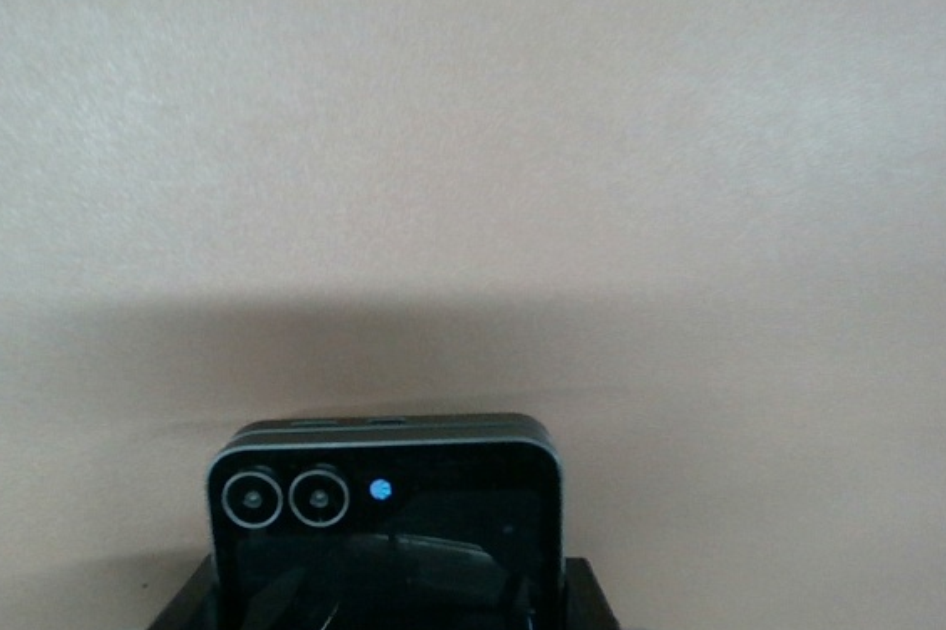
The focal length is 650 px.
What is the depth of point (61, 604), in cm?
16.1
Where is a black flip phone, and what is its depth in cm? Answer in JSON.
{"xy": [389, 547], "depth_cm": 13.8}
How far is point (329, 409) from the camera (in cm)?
16.5
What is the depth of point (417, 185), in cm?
16.0
